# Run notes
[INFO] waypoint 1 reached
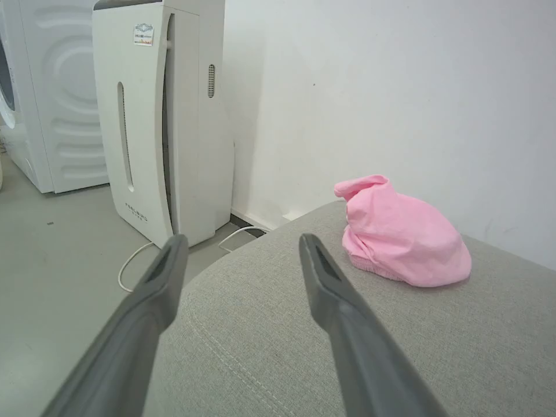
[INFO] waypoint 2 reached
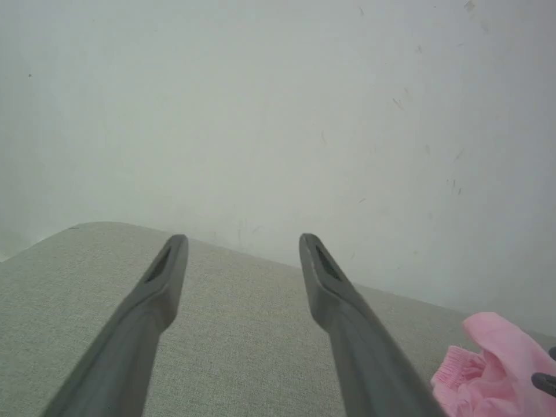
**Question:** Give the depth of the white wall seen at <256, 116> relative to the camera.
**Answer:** The camera is 22.5 inches from the white wall seen at <256, 116>.

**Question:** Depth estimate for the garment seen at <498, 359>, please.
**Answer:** The garment seen at <498, 359> sits about 9.9 inches away.

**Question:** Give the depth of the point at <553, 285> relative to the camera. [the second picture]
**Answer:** Depth: 26.1 inches.

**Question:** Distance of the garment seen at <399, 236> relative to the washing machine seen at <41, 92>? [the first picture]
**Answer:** 54.3 inches or so.

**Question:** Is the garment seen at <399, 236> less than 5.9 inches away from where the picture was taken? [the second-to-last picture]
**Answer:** No

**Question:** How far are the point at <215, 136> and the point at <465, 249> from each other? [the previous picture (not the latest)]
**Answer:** Just about 29.0 inches.

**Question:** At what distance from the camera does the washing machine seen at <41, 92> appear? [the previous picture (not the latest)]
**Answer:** Estimated at 40.9 inches.

